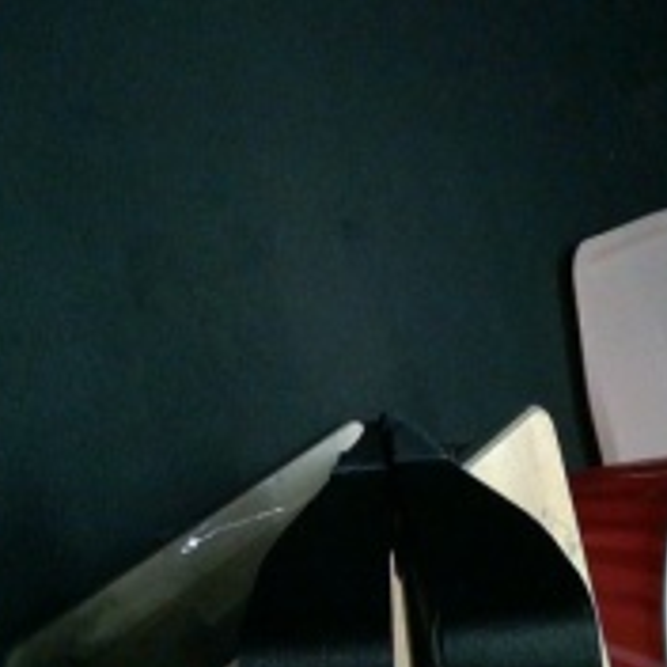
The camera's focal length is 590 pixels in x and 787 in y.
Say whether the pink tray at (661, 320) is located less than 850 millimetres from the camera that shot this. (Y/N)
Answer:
Y
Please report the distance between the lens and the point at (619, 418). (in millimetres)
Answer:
373 millimetres
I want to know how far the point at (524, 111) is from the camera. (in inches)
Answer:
13.6 inches
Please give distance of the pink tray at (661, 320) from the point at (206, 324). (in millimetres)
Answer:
338 millimetres
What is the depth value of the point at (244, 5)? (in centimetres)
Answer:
24.9 centimetres
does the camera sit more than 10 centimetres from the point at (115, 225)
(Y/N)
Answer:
Y
